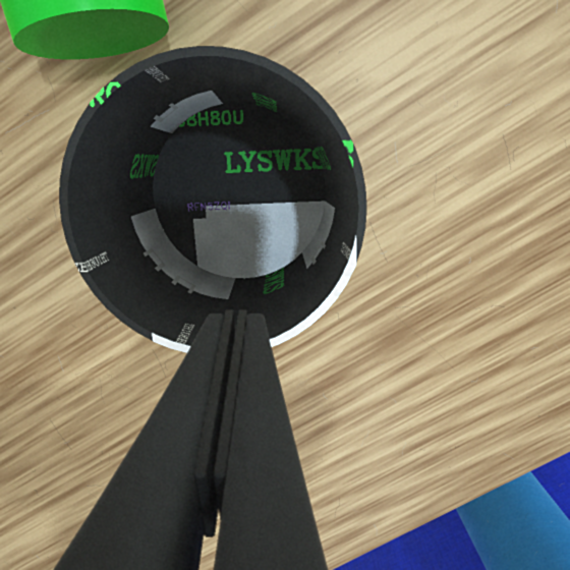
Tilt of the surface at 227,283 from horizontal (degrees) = 88
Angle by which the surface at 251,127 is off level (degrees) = 0
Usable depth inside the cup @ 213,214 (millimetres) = 73
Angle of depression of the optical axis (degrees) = 75
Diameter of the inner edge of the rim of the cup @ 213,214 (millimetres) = 76
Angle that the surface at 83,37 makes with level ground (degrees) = 90
